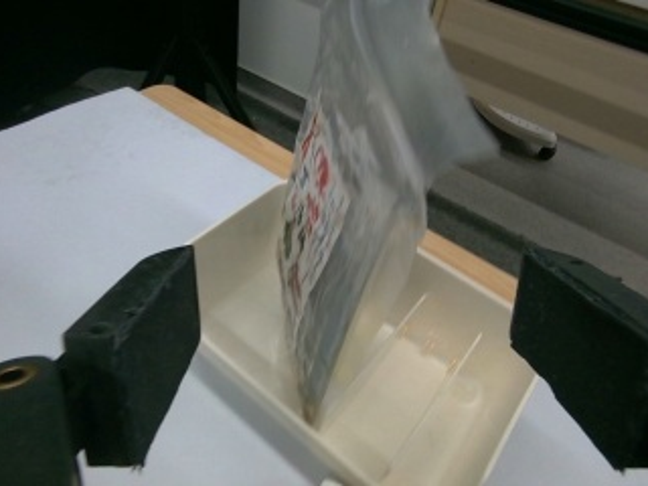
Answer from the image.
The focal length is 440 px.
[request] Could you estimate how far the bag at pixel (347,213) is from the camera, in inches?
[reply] I'd estimate 7.9 in.
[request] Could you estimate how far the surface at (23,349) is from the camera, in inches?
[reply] I'd estimate 13.0 in.
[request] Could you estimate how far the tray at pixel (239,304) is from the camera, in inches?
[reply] I'd estimate 14.9 in.
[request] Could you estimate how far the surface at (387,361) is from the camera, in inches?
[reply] I'd estimate 14.1 in.
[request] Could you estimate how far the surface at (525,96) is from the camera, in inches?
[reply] I'd estimate 50.0 in.
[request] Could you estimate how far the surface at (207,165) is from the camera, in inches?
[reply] I'd estimate 20.1 in.
